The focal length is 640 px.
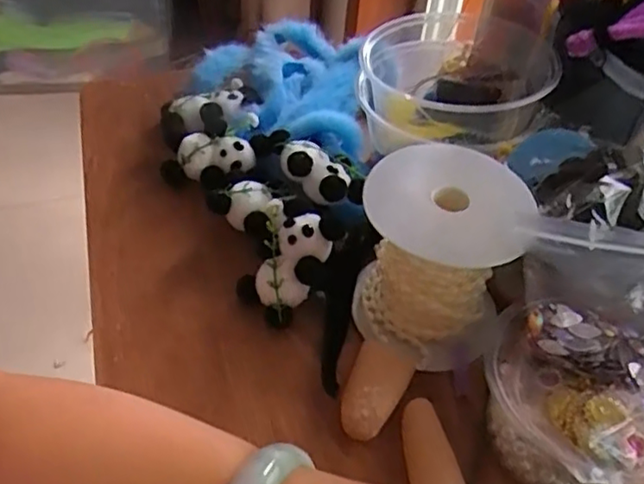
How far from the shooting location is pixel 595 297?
27.7 cm

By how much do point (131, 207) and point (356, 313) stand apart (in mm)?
150

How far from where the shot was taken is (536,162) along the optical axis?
13.27 inches

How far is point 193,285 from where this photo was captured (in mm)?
352

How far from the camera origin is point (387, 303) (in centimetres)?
33.8

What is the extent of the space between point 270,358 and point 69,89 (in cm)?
134.3

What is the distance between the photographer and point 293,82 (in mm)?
446

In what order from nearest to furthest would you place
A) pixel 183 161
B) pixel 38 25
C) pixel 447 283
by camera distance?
pixel 447 283, pixel 183 161, pixel 38 25

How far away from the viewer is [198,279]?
0.354 meters

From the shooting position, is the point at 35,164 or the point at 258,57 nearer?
the point at 258,57

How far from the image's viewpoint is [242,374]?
1.063 ft

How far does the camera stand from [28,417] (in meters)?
0.234

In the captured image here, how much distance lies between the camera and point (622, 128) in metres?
0.345

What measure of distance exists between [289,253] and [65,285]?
1.310m

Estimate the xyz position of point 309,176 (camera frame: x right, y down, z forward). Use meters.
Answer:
(-0.007, -0.038, 0.368)

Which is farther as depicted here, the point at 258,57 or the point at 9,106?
the point at 9,106

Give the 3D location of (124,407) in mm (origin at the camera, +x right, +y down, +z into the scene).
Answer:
(-74, 62, 241)

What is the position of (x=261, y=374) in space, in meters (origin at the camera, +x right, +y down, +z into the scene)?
(-0.031, 0.067, 0.323)

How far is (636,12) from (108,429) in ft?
1.087

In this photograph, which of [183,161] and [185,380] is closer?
[185,380]

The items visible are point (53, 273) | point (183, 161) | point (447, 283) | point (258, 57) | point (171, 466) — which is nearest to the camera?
point (171, 466)

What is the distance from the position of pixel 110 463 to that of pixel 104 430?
0.046 feet

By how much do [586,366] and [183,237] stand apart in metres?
0.225
